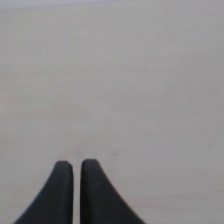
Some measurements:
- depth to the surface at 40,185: 316 mm
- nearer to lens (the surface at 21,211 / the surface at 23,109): The surface at 21,211
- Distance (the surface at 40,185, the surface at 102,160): 69 mm
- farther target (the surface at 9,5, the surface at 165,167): The surface at 9,5
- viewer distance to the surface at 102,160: 342 mm
